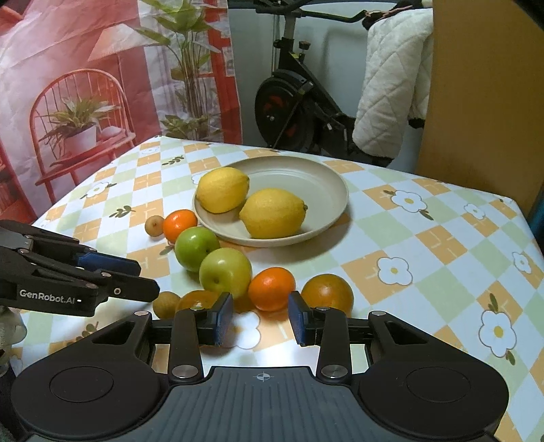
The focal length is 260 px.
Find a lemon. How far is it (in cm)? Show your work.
Location: (221, 189)
Opposite edges: (213, 213), (230, 167)
Apparent size = sqrt((230 - 213)^2 + (213 - 167)^2) = 49 px
True size: about 5.9 cm
Distance from the camera = focal length * true size / apparent size = 260 * 5.9 / 49 = 31.3 cm
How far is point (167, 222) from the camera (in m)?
0.28
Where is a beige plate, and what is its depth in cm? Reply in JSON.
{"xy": [323, 190], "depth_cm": 33.5}
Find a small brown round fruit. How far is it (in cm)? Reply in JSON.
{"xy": [153, 224], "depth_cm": 29.3}
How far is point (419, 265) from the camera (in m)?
0.23
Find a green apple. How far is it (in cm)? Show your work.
Location: (195, 243)
Opposite edges: (179, 262), (209, 230)
Apparent size = sqrt((209 - 179)^2 + (262 - 230)^2) = 44 px
True size: about 4.3 cm
Distance from the camera = focal length * true size / apparent size = 260 * 4.3 / 44 = 25.4 cm
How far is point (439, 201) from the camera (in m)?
0.31
